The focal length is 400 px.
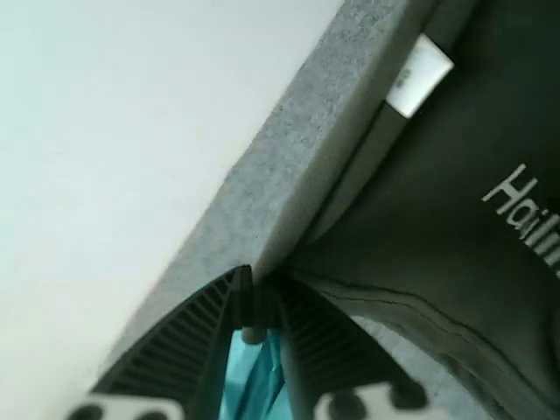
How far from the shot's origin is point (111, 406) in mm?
73

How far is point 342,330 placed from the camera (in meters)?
0.10

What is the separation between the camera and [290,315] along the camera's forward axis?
0.11 m

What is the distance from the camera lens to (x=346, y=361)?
90 millimetres

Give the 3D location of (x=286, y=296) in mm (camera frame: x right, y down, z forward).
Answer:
(4, 26, 118)

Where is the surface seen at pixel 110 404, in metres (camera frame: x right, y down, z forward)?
(-0.030, 0.036, 0.073)

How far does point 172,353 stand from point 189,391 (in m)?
0.01

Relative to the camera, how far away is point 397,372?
8.7cm

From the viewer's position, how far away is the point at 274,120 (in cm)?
38.6

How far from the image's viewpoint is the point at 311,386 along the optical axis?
0.08 meters

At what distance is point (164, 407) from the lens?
3.08 inches

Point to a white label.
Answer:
(419, 77)
